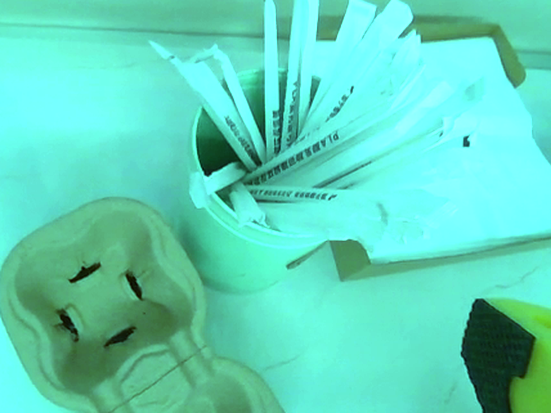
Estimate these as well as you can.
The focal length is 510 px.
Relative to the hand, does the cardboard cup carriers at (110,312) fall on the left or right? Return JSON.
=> {"answer": "left"}
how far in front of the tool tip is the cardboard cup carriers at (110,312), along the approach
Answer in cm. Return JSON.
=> {"answer_cm": 16.8}
